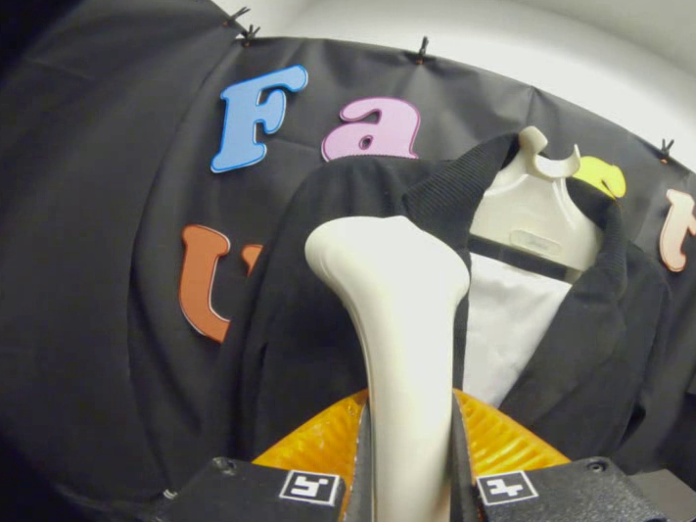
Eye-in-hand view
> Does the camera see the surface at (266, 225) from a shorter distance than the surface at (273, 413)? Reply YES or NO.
NO
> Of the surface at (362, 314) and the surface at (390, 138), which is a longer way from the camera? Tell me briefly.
The more distant is the surface at (390, 138).
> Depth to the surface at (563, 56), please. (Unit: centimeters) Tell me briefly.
The depth is 59.7 cm.
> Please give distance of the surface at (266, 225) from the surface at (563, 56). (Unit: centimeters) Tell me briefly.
That's roughly 100.5 cm.
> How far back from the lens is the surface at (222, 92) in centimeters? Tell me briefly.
Roughly 72.6 cm.
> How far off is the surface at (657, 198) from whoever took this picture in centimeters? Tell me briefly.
It's roughly 53.0 cm from the lens.
